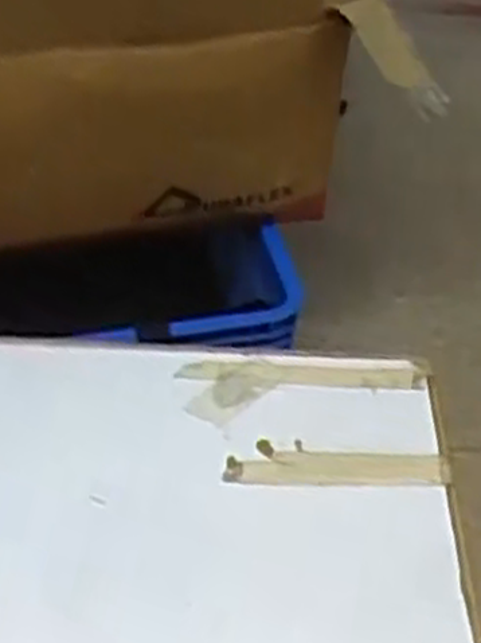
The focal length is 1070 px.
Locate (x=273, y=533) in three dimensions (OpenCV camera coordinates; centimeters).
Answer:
(1.1, 7.0, 35.2)

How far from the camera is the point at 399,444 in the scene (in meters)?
0.374

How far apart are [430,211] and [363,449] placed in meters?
1.396

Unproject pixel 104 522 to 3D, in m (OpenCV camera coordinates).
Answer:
(-0.044, 0.065, 0.346)

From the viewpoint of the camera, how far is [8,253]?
1126 mm

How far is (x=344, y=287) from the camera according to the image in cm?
156.5

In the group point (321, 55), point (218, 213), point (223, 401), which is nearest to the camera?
point (223, 401)

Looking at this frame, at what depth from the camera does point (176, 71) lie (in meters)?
0.985

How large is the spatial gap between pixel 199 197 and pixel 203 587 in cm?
80.5

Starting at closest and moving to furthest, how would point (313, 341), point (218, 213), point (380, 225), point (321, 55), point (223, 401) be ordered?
point (223, 401)
point (321, 55)
point (218, 213)
point (313, 341)
point (380, 225)

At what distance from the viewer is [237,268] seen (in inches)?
46.67

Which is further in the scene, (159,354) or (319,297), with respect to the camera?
(319,297)

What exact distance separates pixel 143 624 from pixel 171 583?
0.016 meters

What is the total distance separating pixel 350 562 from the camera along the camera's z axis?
347mm

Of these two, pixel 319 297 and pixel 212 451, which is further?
pixel 319 297

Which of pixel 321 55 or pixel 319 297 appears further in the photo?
pixel 319 297

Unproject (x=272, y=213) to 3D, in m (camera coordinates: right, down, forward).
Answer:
(0.034, -0.116, 1.154)

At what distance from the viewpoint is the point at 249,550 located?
0.350m

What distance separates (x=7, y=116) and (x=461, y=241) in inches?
34.84

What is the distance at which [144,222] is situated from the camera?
112.4cm

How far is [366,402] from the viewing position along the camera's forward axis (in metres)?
0.389

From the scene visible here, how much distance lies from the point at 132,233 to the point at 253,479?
0.791 metres

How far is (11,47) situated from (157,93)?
0.137 meters
